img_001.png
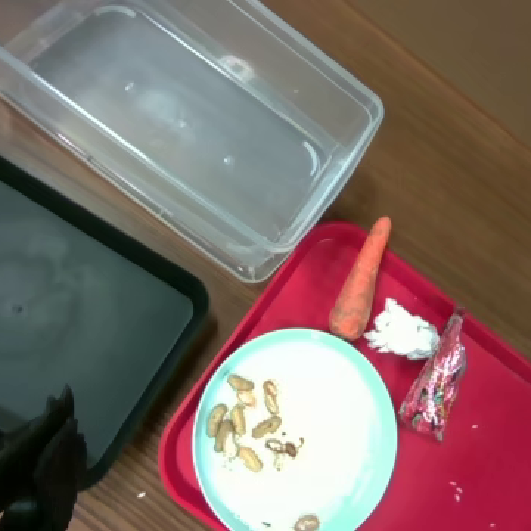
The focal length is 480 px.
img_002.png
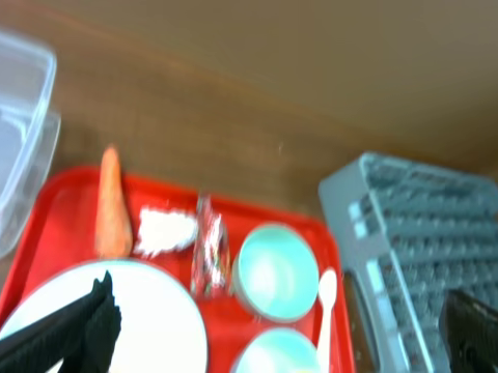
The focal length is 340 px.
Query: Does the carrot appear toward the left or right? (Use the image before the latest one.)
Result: Right.
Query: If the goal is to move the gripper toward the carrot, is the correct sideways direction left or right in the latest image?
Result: Left.
